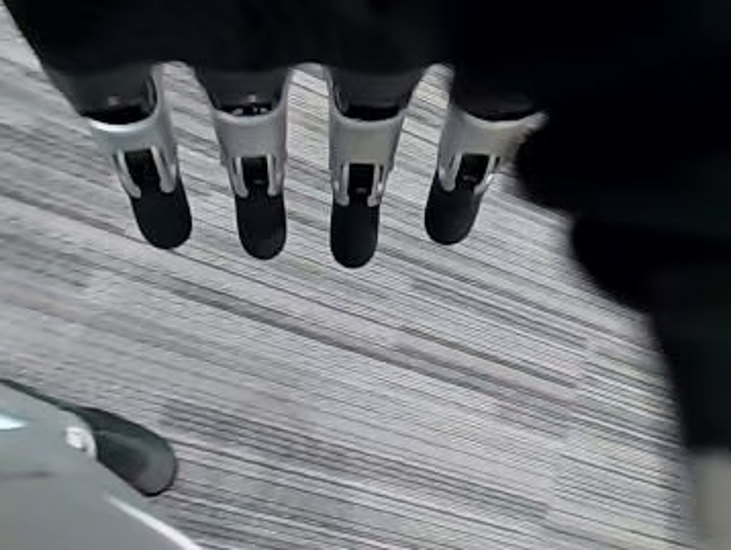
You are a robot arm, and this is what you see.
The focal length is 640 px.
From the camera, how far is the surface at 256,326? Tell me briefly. Looking through the camera, the surface at 256,326 is about 618 millimetres away.
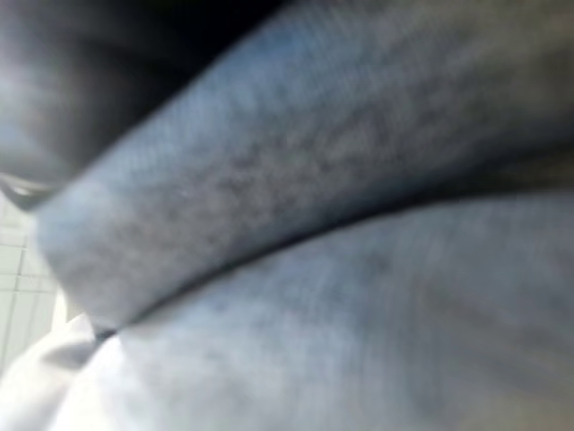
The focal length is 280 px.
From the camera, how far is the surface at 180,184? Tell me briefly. Looking through the camera, the surface at 180,184 is about 75 millimetres away.
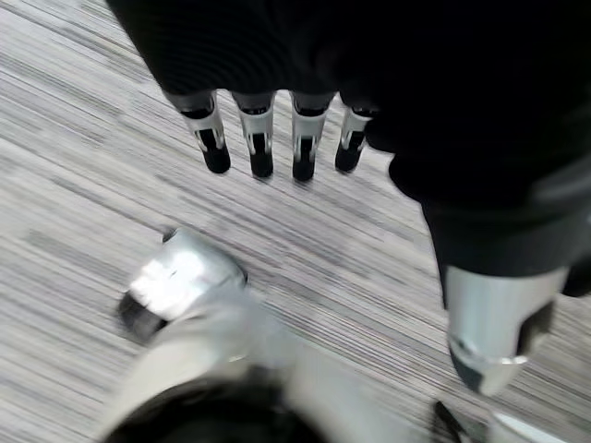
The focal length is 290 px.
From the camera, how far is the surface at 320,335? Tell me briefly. Looking through the camera, the surface at 320,335 is about 597 millimetres away.
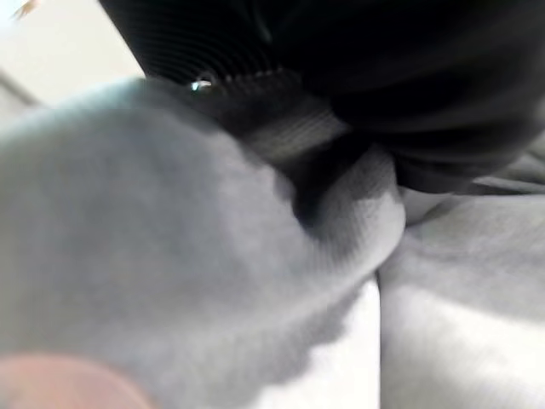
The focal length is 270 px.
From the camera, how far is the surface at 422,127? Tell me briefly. Looking through the camera, the surface at 422,127 is about 56 millimetres away.
